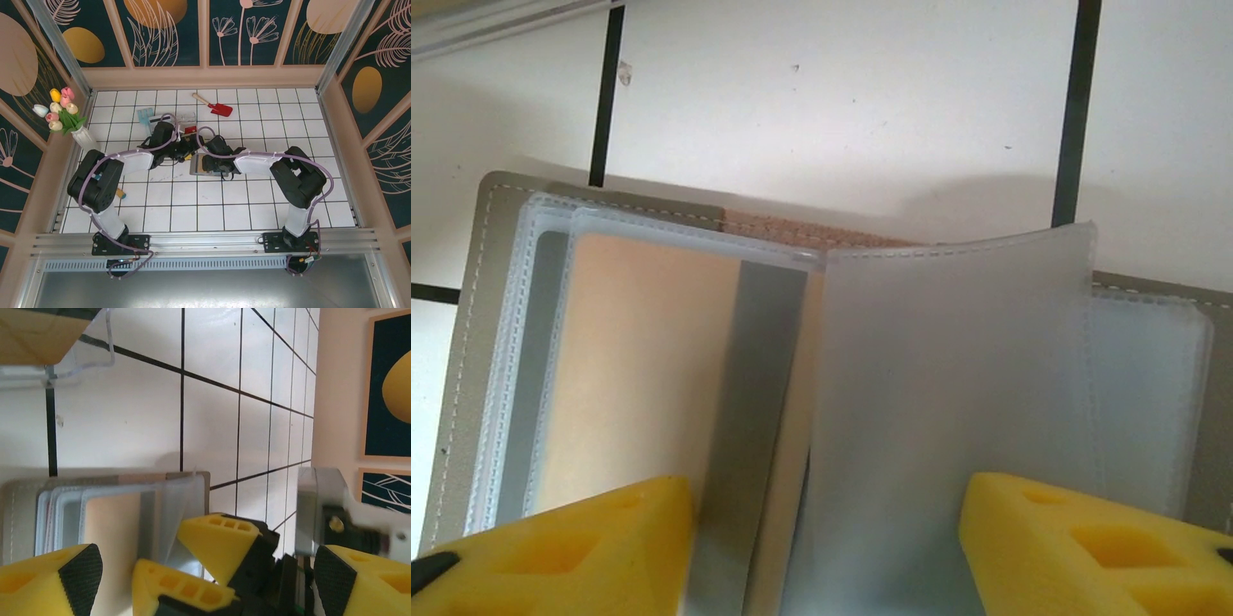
[INFO] the card holder @ 469,385 forward separation from the gripper tips along the approach axis (mm): 26
[INFO] tool-frame planar fingertip move to the card holder @ 469,385 (mm): left: 81; up: 7
